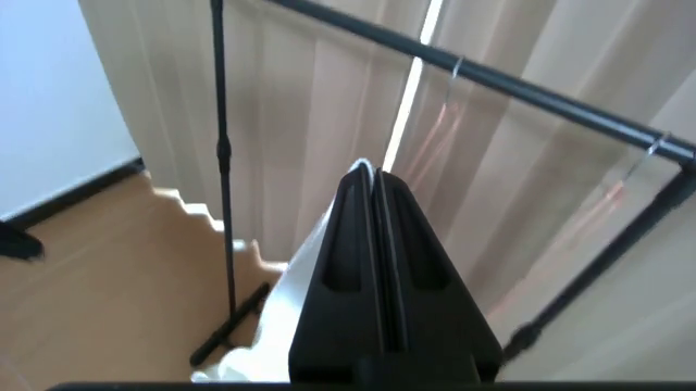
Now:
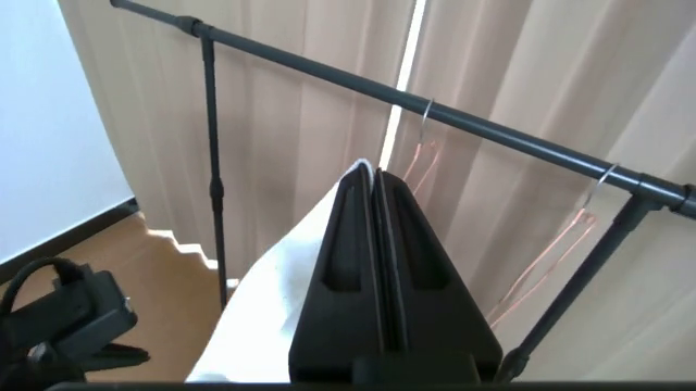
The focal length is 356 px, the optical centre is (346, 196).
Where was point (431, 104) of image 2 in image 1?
[461, 62]
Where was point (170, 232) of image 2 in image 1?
[176, 192]
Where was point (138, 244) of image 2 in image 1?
[144, 204]
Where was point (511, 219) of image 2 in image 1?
[530, 191]
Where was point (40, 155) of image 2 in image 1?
[43, 108]
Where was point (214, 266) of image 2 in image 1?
[221, 228]
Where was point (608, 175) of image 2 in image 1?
[658, 146]
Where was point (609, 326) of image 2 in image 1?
[622, 303]
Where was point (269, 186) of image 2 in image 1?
[277, 147]
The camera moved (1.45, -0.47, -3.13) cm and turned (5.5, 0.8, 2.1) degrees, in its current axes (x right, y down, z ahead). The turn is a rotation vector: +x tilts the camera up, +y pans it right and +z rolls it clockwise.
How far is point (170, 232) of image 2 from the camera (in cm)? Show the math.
Match in image 1: (176, 192)
Lens distortion: small
With the camera's turn undone = (176, 192) rotated by (-5.5, -0.8, -2.1) degrees = (170, 233)
Parallax in y = 233 - 232 = 1 px, too small to triangulate
Depth by eye ≈ 177.2 cm
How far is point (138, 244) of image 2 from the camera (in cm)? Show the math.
Match in image 1: (144, 204)
Lens distortion: small
With the camera's turn undone = (144, 204) rotated by (-5.5, -0.8, -2.1) degrees = (137, 246)
Parallax in y = 246 - 244 = 2 px, too small to triangulate
Depth by eye ≈ 175.6 cm
